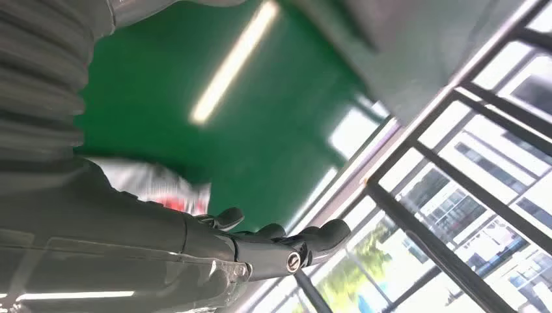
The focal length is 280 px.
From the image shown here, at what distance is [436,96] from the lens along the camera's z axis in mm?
378

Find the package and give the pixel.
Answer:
(163, 186)
